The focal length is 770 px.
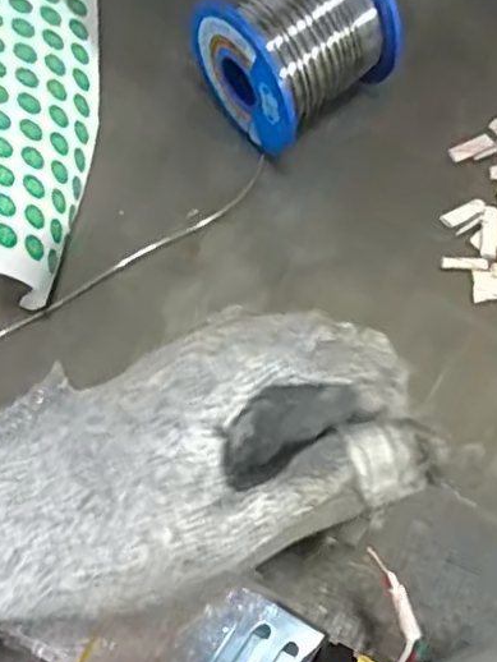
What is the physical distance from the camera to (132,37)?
385mm

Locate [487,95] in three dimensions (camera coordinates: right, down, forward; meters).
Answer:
(0.108, -0.104, 0.366)

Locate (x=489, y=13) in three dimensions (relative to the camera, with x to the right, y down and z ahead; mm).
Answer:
(114, -147, 387)

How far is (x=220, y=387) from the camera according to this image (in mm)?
189

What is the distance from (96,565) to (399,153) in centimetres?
24.3

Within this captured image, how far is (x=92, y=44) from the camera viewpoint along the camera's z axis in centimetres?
37.2

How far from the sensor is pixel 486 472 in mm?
299

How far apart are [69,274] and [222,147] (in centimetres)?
8.8

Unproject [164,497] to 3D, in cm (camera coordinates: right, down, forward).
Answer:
(-2.0, 4.0, 18.0)

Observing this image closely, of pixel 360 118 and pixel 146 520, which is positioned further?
pixel 360 118

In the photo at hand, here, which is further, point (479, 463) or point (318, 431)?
point (479, 463)

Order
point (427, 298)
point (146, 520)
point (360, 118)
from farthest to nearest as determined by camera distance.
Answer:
1. point (360, 118)
2. point (427, 298)
3. point (146, 520)

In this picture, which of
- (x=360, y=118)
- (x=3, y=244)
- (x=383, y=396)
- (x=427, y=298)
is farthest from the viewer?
(x=360, y=118)

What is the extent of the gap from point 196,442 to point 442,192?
20.8cm

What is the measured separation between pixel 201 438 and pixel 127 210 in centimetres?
18.6

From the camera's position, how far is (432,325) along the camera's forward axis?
32.4 cm

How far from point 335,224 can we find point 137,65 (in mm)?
119

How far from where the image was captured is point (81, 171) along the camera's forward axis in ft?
1.13

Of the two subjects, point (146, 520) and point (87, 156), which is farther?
point (87, 156)

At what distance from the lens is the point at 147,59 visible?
1.241 feet

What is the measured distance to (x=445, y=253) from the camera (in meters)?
0.34

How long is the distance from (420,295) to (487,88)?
107 mm

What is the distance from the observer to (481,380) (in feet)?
1.03
